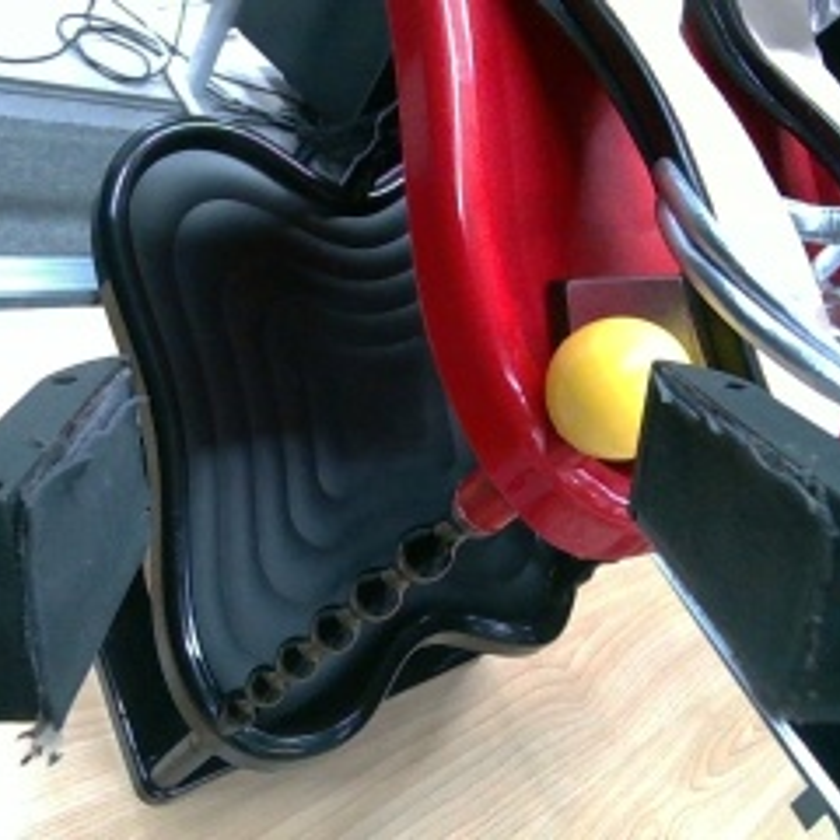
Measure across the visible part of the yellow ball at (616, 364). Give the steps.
Physical span ≈ 3.0 cm
Edges: (573, 442), (641, 320)
Span in the image = √((641 − 573)² + (442 − 320)²) = 140 px
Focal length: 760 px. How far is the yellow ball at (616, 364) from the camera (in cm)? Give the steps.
Distance = focal length × physical span / span in the image = 760 × 3.0 / 140 = 16.3 cm
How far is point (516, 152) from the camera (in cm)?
20.6
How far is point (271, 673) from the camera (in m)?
0.290
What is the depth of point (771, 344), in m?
0.139
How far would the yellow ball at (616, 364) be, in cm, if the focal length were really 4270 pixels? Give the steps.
Distance = focal length × physical span / span in the image = 4270 × 3.0 / 140 = 91.5 cm
